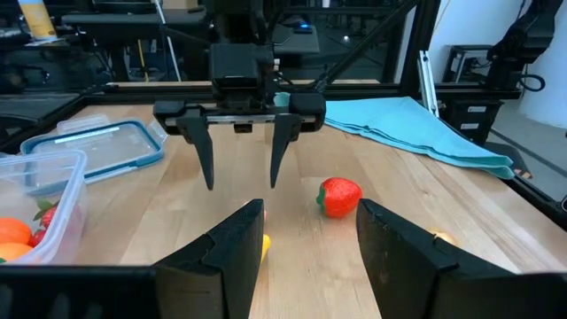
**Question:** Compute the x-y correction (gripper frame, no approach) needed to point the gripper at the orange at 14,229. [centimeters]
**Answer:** Move the gripper 25.0 cm left and 8.6 cm down.

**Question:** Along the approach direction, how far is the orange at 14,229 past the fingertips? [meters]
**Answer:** Something like 0.118 m.

